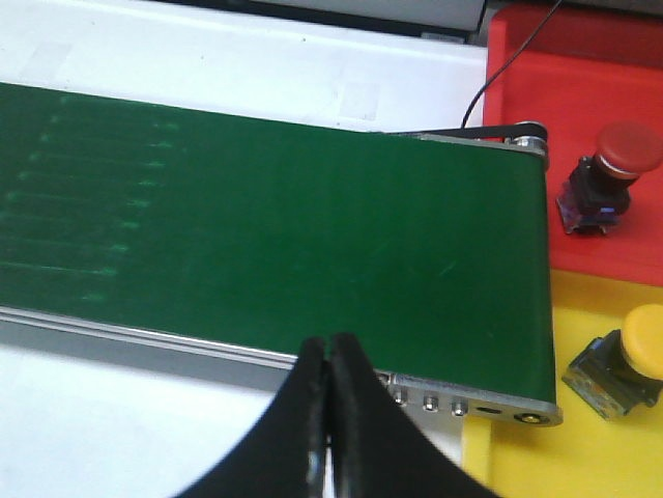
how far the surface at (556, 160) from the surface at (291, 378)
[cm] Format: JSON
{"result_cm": 36.1}
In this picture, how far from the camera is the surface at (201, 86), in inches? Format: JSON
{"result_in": 17.6}
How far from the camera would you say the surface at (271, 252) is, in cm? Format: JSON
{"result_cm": 27.4}
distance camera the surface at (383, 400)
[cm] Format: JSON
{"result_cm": 8.5}
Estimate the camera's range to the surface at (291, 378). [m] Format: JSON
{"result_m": 0.093}
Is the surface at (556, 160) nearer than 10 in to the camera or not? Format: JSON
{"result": false}
